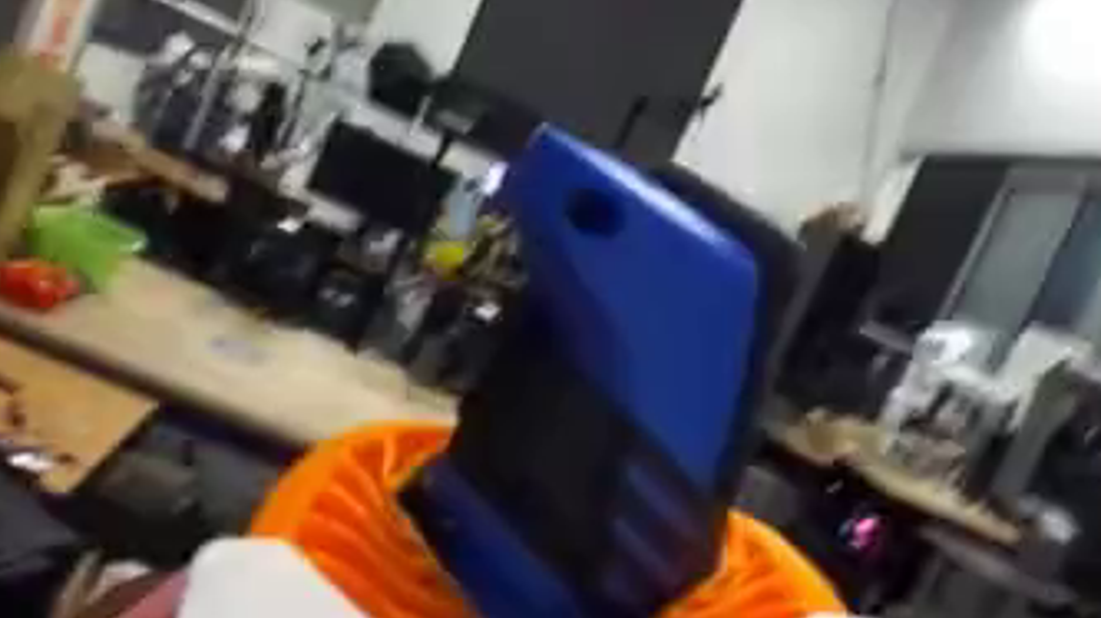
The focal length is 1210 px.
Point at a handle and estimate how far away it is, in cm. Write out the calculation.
Pixel: (606, 371)
Edge pixels: (454, 434), (723, 524)
Size in the image = sqrt((723 - 454)**2 + (524 - 434)**2) = 284 px
Actual size ~ 4.0 cm
Distance from the camera = focal length * actual size / size in the image = 1210 * 4.0 / 284 = 17.0 cm
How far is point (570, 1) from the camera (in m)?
5.985
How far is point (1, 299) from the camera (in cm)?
219.4
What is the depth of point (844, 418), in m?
5.499
